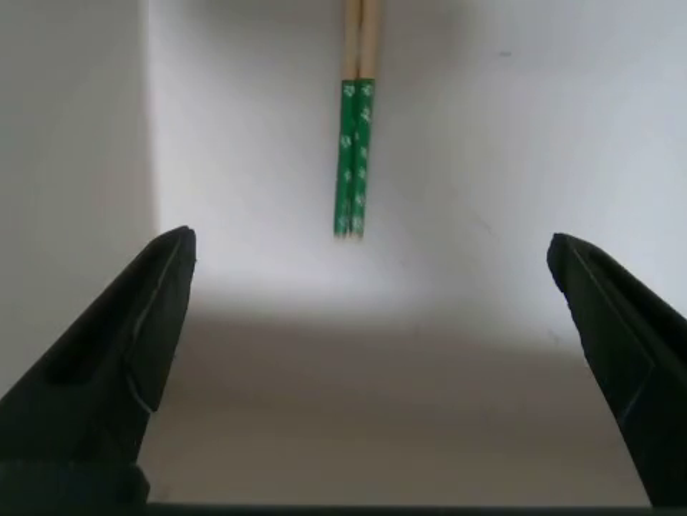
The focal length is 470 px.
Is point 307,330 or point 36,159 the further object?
point 307,330

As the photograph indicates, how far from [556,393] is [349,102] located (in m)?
0.200

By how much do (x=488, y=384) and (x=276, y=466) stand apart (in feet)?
0.419

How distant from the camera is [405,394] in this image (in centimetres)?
27.9

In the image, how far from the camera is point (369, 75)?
211mm

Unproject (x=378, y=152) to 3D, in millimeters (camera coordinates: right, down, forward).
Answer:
(17, -51, 229)

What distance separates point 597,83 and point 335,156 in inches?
4.80

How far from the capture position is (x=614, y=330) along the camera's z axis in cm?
9.8

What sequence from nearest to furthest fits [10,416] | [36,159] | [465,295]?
1. [10,416]
2. [36,159]
3. [465,295]

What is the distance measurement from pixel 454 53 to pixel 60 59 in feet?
0.526

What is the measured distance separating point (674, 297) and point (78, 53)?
30.0 cm

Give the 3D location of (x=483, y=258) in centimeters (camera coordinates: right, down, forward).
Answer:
(7.2, 0.0, 24.5)

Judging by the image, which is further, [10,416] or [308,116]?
[308,116]

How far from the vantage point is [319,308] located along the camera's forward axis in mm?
265

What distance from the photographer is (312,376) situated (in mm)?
279

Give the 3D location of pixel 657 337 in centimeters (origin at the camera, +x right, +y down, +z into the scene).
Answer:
(6.0, 1.5, 9.0)

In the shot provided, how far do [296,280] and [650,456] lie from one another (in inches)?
7.58

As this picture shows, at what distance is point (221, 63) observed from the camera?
0.219 metres

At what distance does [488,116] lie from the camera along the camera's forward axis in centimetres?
21.7

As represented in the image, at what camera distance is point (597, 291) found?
0.340ft

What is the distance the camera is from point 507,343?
262 millimetres

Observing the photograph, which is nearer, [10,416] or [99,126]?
[10,416]

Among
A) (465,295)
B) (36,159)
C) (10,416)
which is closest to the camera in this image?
(10,416)
